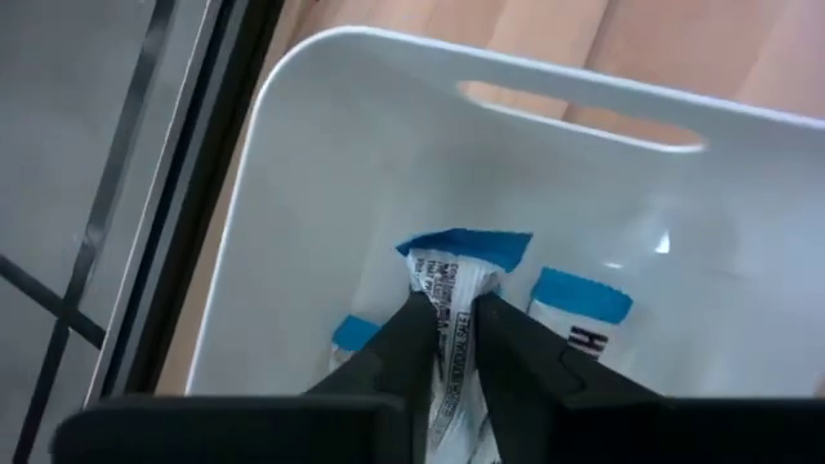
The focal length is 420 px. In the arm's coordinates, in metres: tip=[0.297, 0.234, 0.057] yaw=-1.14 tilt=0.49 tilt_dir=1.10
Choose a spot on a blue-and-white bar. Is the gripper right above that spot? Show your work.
Blue-and-white bar: pixel (454, 279)
Spot straight below the gripper: (454, 308)
Offset right in the picture ≈ 0.003 m
Offset up in the picture ≈ 0.009 m
Picture right, in the arm's axes = (cos(yaw), sin(yaw)) = (cos(-1.14), sin(-1.14)) = (0.418, -0.909)
Picture up, in the arm's axes = (-sin(yaw), cos(yaw)) = (0.909, 0.418)
Move = offset right · picture right + offset up · picture up = 0.003 · (0.418, -0.909) + 0.009 · (0.909, 0.418) = (0.009, 0.001) m
New position = tip + move = (0.297, 0.234) + (0.009, 0.001) = (0.306, 0.235) m
Length of the move = √(0.009² + 0.001²) = 0.009 m
Lined up (within 0.02 m)? 0.009 < 0.02, so yes
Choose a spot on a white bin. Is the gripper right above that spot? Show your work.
White bin: pixel (322, 168)
Spot straight below the gripper: (454, 308)
Offset right in the picture ≈ -0.041 m
Offset up in the picture ≈ 0.040 m
Picture right, in the arm's axes = (cos(yaw), sin(yaw)) = (cos(-1.14), sin(-1.14)) = (0.418, -0.909)
Picture up, in the arm's axes = (-sin(yaw), cos(yaw)) = (0.909, 0.418)
Move = offset right · picture right + offset up · picture up = -0.041 · (0.418, -0.909) + 0.040 · (0.909, 0.418) = (0.019, 0.054) m
New position = tip + move = (0.297, 0.234) + (0.019, 0.054) = (0.316, 0.288) m
Length of the move = √(0.019² + 0.054²) = 0.057 m
Lined up (within 0.02 m)? 0.057 ≥ 0.02, so no
